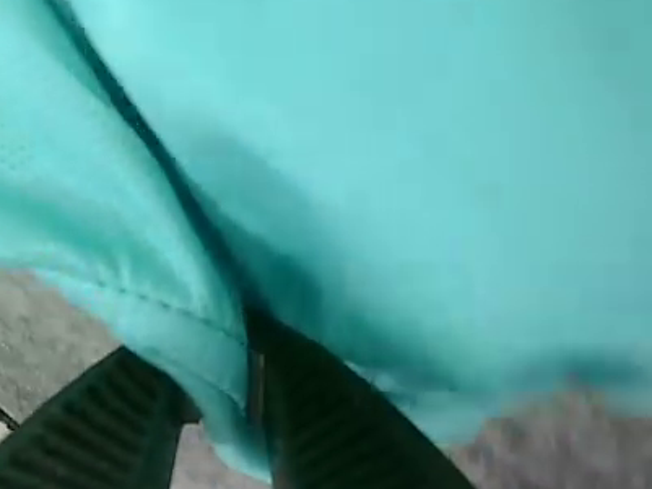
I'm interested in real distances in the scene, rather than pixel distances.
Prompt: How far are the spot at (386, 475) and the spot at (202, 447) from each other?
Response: Around 14.1 cm, point to point.

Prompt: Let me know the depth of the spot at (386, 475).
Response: 9.4 cm from the camera.

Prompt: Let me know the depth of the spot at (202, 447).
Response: Roughly 22.4 cm from the viewpoint.

